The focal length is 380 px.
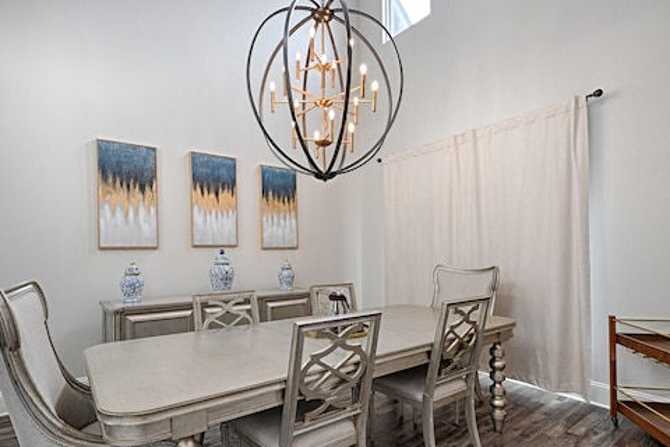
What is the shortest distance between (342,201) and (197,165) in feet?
6.25

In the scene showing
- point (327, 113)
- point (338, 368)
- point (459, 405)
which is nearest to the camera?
point (338, 368)

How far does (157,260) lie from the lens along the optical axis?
3471mm

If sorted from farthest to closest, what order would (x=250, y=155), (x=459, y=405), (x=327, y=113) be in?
(x=250, y=155) → (x=459, y=405) → (x=327, y=113)

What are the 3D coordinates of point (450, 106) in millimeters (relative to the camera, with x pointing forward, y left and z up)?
(4032, -1179, 1176)

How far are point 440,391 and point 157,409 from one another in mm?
1483

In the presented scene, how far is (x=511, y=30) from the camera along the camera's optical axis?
357 centimetres

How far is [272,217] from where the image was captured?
4260mm

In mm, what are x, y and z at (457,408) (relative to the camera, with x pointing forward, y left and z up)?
(2607, -859, -1307)

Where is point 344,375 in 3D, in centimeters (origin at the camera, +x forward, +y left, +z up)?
(154, -4, -63)

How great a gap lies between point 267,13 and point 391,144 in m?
2.03

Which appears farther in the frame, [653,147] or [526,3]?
[526,3]

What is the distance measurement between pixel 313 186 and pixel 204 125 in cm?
141

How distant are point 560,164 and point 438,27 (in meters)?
2.07

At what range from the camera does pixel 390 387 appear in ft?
7.13

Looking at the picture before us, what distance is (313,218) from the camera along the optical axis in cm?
467

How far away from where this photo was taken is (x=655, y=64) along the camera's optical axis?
8.89ft

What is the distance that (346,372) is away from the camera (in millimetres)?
1654

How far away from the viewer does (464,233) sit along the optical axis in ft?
12.2

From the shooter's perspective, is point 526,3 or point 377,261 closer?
point 526,3

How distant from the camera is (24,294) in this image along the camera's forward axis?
1.56 metres

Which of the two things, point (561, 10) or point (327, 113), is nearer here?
point (327, 113)

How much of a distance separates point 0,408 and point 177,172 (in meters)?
2.29
